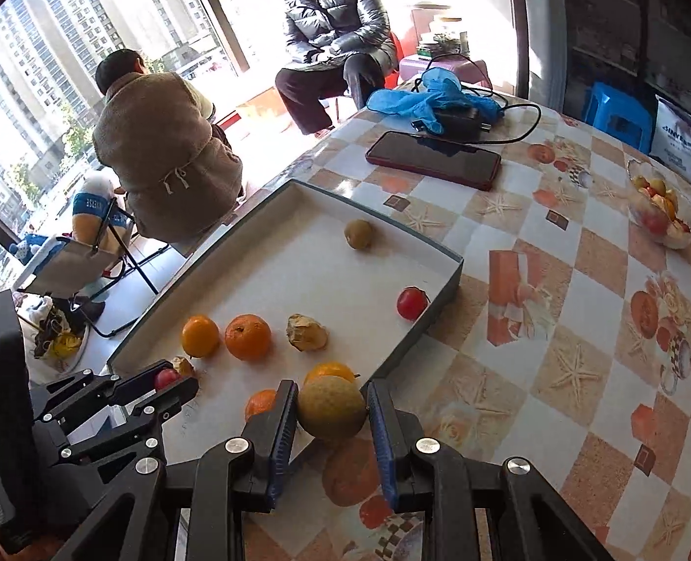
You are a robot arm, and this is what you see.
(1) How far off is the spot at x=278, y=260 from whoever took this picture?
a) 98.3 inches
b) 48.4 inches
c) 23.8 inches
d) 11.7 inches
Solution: d
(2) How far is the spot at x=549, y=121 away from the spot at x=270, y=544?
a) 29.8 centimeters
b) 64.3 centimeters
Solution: b
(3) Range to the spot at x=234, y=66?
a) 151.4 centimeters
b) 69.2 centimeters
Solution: a
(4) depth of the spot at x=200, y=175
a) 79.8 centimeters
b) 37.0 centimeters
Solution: a
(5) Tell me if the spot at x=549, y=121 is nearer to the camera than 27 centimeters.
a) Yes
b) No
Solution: b
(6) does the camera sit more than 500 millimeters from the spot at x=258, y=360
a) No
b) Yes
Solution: a
